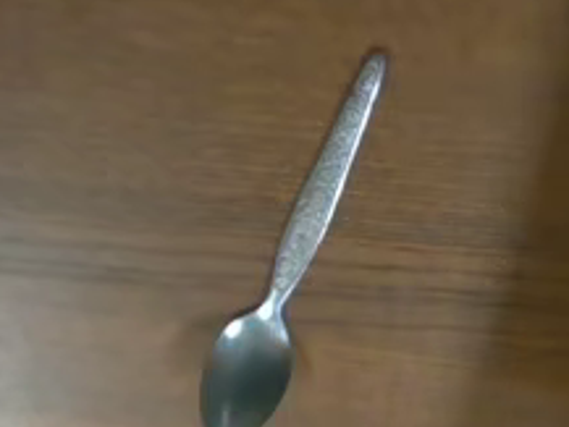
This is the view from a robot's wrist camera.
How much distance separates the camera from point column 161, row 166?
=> That's 26.2 cm.
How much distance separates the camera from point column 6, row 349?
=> That's 29.8 cm.
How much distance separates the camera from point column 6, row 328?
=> That's 29.5 cm.
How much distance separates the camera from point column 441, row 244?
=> That's 25.6 cm.
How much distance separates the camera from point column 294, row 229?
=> That's 26.2 cm.
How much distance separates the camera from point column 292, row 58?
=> That's 24.2 cm.
